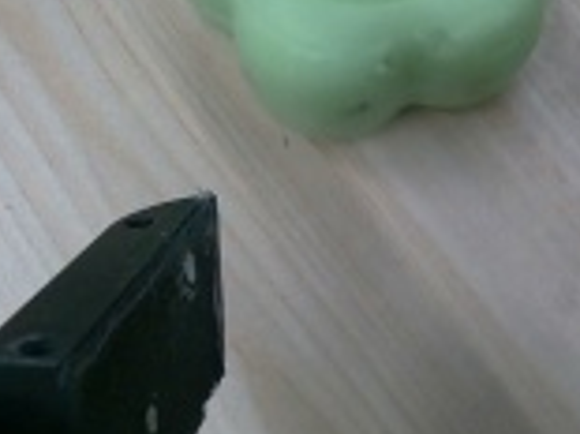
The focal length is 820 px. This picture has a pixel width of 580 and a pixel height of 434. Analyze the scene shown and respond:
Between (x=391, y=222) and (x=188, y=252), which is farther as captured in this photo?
(x=391, y=222)

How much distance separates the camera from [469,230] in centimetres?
14.8

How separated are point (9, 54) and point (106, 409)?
0.369ft

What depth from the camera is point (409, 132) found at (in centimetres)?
15.4

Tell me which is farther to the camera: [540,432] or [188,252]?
[540,432]

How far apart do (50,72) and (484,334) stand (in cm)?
9.6

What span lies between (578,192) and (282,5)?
0.216 ft

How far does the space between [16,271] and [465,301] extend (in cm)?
8.1

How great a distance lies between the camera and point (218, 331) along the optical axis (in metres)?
0.098

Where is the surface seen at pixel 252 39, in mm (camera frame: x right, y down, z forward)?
(-5, -27, 127)

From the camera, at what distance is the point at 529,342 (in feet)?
0.468

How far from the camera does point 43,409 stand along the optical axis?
6.7 centimetres

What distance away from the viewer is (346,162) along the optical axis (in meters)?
0.154

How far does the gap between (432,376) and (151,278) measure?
3.02 inches

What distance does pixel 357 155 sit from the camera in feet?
0.505

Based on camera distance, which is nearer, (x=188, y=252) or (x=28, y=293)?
(x=188, y=252)

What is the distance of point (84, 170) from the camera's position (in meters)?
0.160

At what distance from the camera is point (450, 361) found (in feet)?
0.472

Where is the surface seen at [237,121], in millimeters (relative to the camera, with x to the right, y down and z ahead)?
(-9, -18, 158)

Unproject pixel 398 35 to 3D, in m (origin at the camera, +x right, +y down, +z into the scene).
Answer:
(0.017, -0.028, 0.123)
